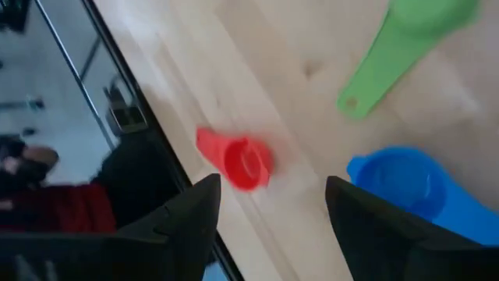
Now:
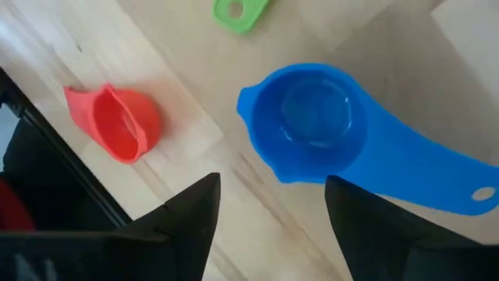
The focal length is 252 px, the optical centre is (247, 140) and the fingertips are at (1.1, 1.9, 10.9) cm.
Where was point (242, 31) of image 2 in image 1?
[355, 118]
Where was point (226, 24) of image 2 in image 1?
[344, 112]
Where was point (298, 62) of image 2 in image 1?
[392, 142]
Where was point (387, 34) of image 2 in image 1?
[463, 133]
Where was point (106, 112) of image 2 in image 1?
[232, 152]
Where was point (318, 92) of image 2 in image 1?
[409, 169]
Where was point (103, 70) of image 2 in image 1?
[232, 122]
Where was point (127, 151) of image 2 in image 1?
[243, 183]
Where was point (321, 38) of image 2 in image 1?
[410, 128]
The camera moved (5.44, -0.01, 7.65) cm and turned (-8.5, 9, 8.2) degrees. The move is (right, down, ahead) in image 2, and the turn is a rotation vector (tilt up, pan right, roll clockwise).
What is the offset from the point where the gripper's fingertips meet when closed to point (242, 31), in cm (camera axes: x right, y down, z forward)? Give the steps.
Same point in image 1: (355, 118)
Lens distortion: small
With the camera's turn undone = (355, 118) rotated by (8.5, -9, -8.2) degrees = (306, 70)
Disparity in x = 306 - 242 = 64 px
Pixels from centre = 306 - 247 = 59 px
Depth = (focal length · move right - pixels from centre · move ahead) / disparity = (252 · 5.44 - 59 · 7.65) / 64 = (1370.88 - 451.35) / 64 = 919.53 / 64 = 14.4 cm
Right of the camera = (x - centre x) · depth / focal length = (242 - 247) · 14.4 / 252 = -0.3 cm
Down from the camera = (y - centre y) · depth / focal length = (31 - 140) · 14.4 / 252 = -6.2 cm
Offset = (right, down, depth) - fingertips = (-0.3, -6.2, 14.4) - (1.1, 1.9, 10.9) = (-1.4, -8.1, 3.5) cm
Between the fingers? no
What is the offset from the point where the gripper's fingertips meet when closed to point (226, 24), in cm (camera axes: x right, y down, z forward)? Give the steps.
Same point in image 1: (344, 112)
Lens distortion: small
With the camera's turn undone = (344, 112) rotated by (8.5, -9, -8.2) degrees = (296, 65)
Disparity in x = 296 - 226 = 70 px
Pixels from centre = 296 - 247 = 49 px
Depth = (focal length · move right - pixels from centre · move ahead) / disparity = (252 · 5.44 - 49 · 7.65) / 70 = (1370.88 - 374.85) / 70 = 996.03 / 70 = 14.2 cm
Right of the camera = (x - centre x) · depth / focal length = (226 - 247) · 14.2 / 252 = -1.2 cm
Down from the camera = (y - centre y) · depth / focal length = (24 - 140) · 14.2 / 252 = -6.5 cm
Offset = (right, down, depth) - fingertips = (-1.2, -6.5, 14.2) - (1.1, 1.9, 10.9) = (-2.3, -8.4, 3.3) cm
Between the fingers? no
